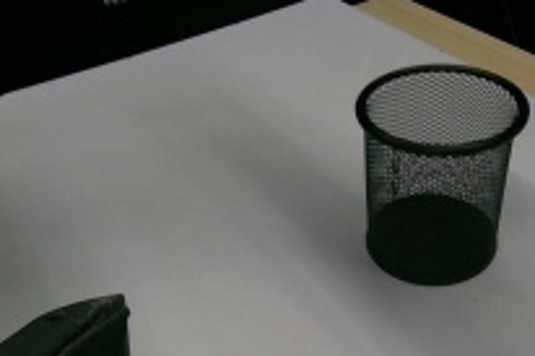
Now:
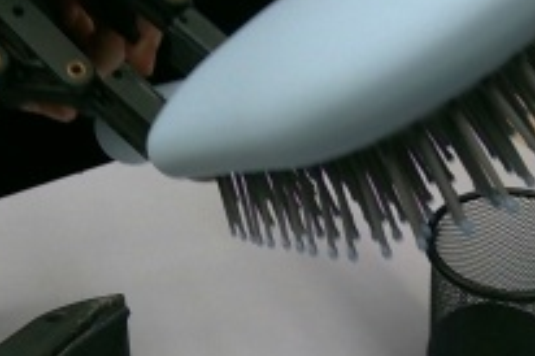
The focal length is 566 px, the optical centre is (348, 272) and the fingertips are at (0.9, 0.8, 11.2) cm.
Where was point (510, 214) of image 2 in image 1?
[441, 84]
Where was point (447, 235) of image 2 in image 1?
[379, 102]
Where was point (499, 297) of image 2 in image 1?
[431, 151]
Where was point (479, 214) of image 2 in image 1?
[410, 85]
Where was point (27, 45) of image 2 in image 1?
out of view
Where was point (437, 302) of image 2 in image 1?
[371, 174]
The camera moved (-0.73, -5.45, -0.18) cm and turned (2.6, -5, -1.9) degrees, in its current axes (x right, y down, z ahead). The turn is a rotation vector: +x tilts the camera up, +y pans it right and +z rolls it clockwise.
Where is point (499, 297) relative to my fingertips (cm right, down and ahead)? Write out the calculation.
Same point in image 1: (431, 151)
Lens distortion: small
Corrected for the turn = (431, 151) rotated by (-2.6, 5, 1.9) degrees = (485, 179)
Disparity in y = 179 - 297 = -118 px
Pixels from centre = 179 - 272 = -93 px
Depth = (focal length × move down - pixels from centre × move ahead) / disparity = (566 × (-5.45) - (-93) × (-0.18)) / (-118) = (-3084.7 - 16.74) / (-118) = -3101.44 / (-118) = 26.3 cm
Right of the camera = (x - centre x) × depth / focal length = (499 - 348) × 26.3 / 566 = 7.0 cm
Down from the camera = (y - centre y) × depth / focal length = (297 - 272) × 26.3 / 566 = 1.2 cm
From the fingertips = (right, down, depth) - fingertips = (7.0, 1.2, 26.3) - (0.9, 0.8, 11.2) = (6.1, 0.4, 15.1) cm
If I closed now, would that point be between the fingertips? no
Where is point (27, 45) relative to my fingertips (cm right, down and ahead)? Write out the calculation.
Same point in image 1: out of view, so can't triangulate
Depth by eye ≈ 16.1 cm
Right of the camera = (x - centre x) × depth / focal length = (27 - 348) × 16.1 / 566 = -9.1 cm
Down from the camera = (y - centre y) × depth / focal length = (45 - 272) × 16.1 / 566 = -6.5 cm
From the fingertips = (right, down, depth) - fingertips = (-9.1, -6.5, 16.1) - (0.9, 0.8, 11.2) = (-10.0, -7.3, 4.9) cm
If I closed now, would that point be between the fingertips? no
